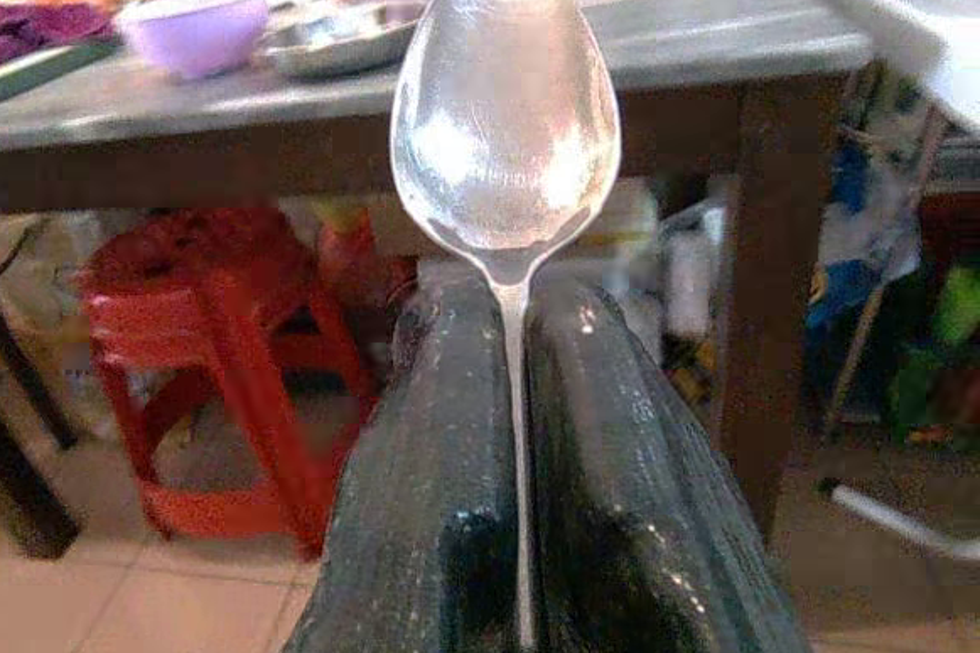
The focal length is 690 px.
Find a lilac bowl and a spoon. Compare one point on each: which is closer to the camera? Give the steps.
Lilac bowl: at (198, 34), depth ≈ 60.5 cm
Spoon: at (505, 118), depth ≈ 11.9 cm
Comparison: 11.9 < 60.5
Closer to the camera: spoon
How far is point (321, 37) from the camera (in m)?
0.64
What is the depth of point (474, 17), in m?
0.12
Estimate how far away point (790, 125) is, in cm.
48.8
